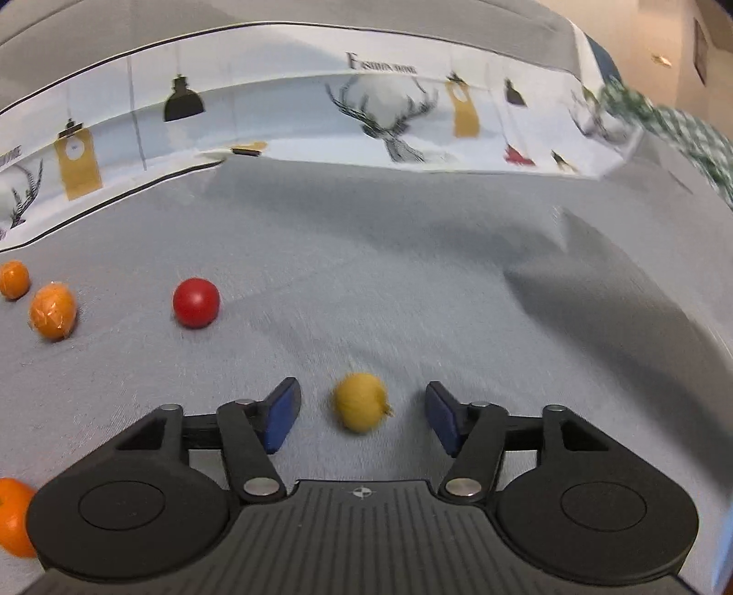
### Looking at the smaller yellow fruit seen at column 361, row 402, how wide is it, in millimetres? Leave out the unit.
25

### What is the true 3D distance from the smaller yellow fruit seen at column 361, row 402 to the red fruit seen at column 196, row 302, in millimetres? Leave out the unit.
116

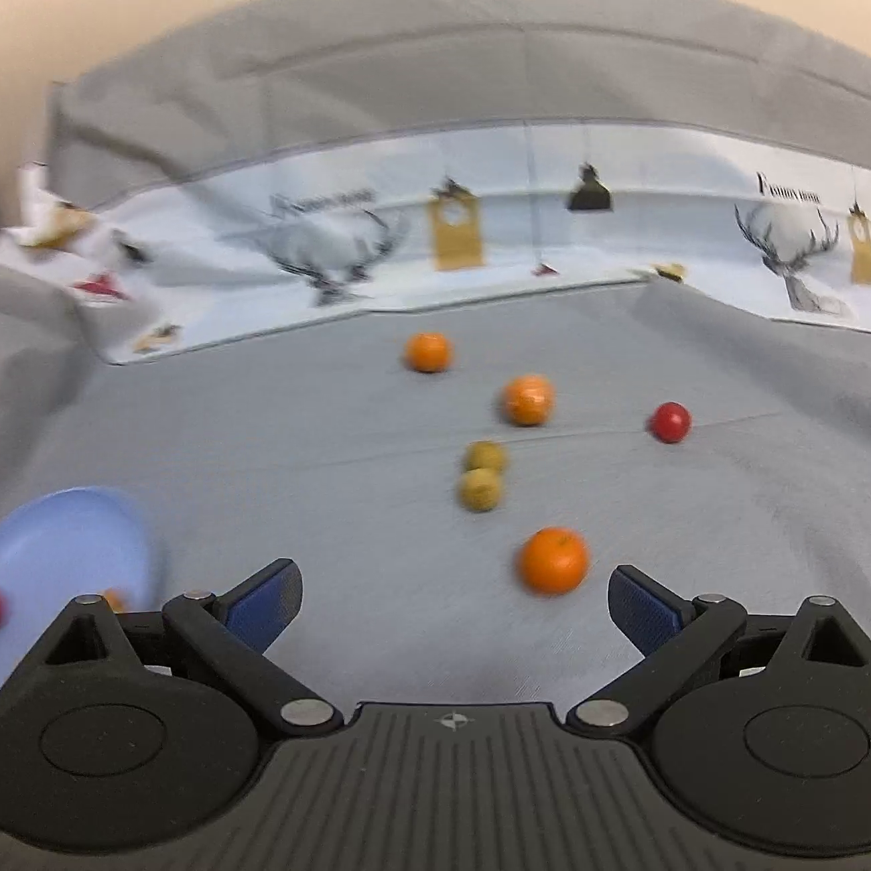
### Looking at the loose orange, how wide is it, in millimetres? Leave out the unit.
43

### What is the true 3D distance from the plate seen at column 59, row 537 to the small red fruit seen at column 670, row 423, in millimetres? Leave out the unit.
482

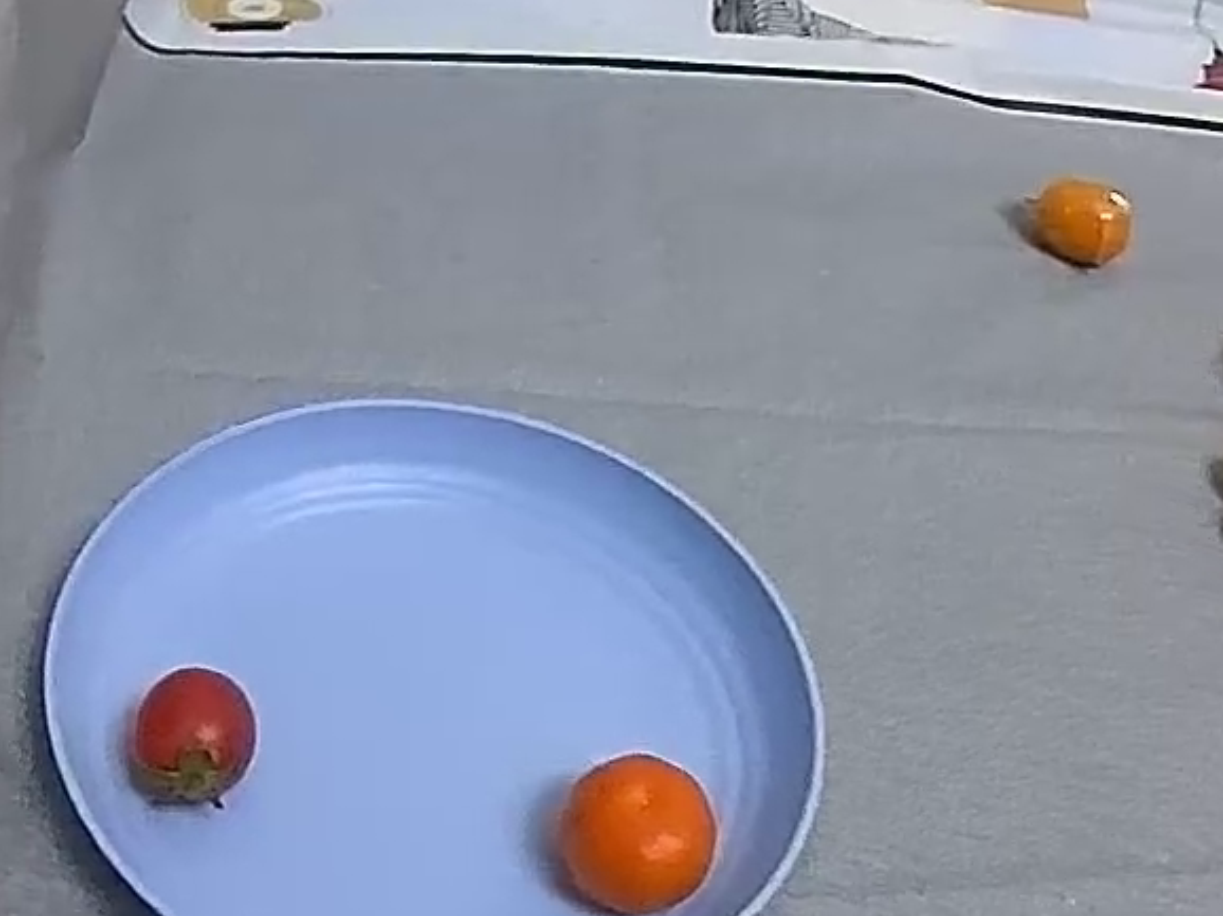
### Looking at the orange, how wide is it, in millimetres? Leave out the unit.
39

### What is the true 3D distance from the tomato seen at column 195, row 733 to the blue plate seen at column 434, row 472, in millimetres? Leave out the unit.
124

